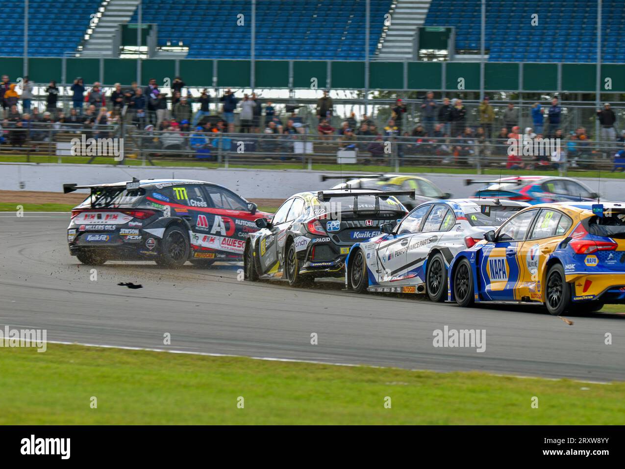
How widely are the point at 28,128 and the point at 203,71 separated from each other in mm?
7681

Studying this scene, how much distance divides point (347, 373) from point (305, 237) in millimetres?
6916

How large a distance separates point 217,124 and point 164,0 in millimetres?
13898

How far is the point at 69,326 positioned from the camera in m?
10.8

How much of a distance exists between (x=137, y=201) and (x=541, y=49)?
24155mm

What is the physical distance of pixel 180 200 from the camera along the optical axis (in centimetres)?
1802

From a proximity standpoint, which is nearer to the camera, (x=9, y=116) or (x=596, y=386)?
(x=596, y=386)

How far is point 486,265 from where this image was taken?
12.6m

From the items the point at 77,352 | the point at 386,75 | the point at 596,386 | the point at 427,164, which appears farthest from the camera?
the point at 386,75

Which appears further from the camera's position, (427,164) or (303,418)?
(427,164)

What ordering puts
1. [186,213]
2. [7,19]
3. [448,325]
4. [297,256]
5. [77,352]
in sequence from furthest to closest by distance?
[7,19] > [186,213] > [297,256] > [448,325] > [77,352]

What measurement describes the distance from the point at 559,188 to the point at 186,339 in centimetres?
1443

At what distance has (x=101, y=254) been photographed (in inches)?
713

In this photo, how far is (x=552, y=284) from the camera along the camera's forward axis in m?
11.7

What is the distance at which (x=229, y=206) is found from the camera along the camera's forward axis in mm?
18660

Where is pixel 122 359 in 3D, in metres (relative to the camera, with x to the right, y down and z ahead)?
(-1.66, 1.09, 8.79)

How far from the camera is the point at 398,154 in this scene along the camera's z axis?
30463mm

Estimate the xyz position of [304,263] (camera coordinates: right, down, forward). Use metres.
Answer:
(-0.12, 0.43, 15.07)

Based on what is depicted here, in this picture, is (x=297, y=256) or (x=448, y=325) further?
(x=297, y=256)

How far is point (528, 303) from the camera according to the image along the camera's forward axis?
1356 centimetres

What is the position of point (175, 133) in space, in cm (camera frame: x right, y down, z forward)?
(-428, -316, 3151)

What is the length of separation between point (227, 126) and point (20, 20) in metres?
15.4

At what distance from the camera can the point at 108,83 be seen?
3767 cm
